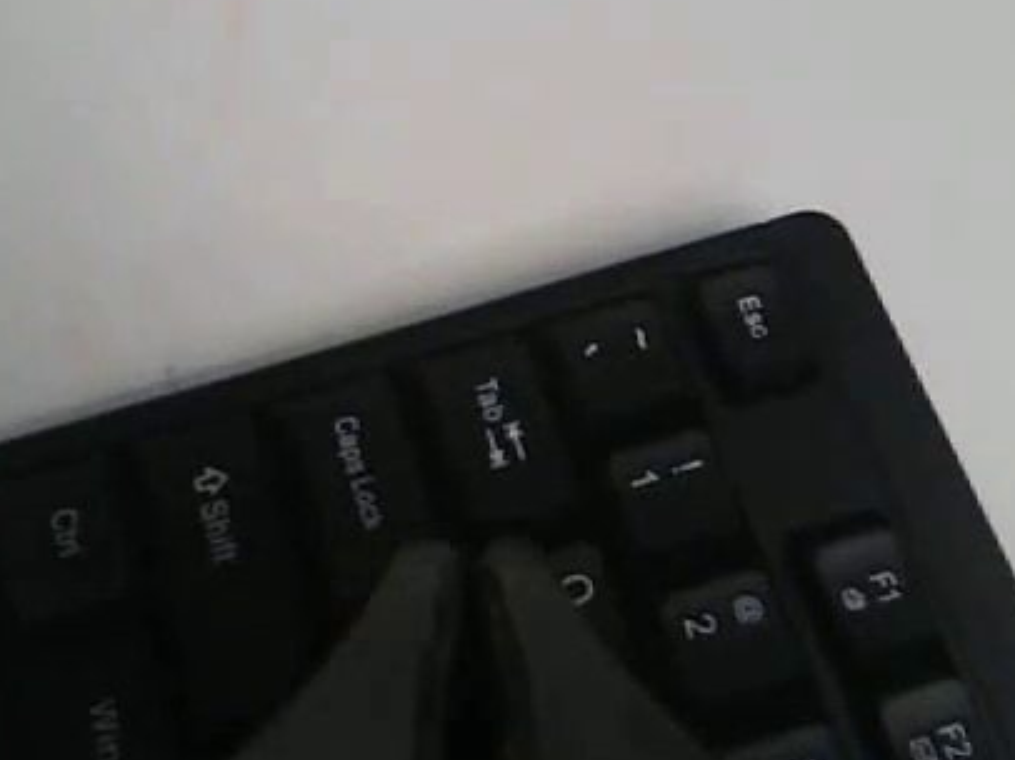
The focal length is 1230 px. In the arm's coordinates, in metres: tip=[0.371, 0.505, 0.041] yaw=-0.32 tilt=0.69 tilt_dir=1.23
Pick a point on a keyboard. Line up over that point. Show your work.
Keyboard: at (703, 423)
Going straight down, the gripper lands at: (444, 718)
Gap right in the image ≈ 0.033 m
Gap up in the image ≈ 0.037 m
Image right, in the arm's axes = (cos(yaw), sin(yaw)) = (cos(-0.32), sin(-0.32)) = (0.949, -0.315)
Image up, in the arm's axes = (-sin(yaw), cos(yaw)) = (0.315, 0.949)
Move = gap right × image right + gap up × image up = 0.033 × (0.949, -0.315) + 0.037 × (0.315, 0.949) = (0.043, 0.025) m
Target = tip + move = (0.371, 0.505) + (0.043, 0.025) = (0.414, 0.530) m
Distance to move = √(0.043² + 0.025²) = 0.050 m
Lined up before moving (within 0.02 m)? 0.050 ≥ 0.02, so no
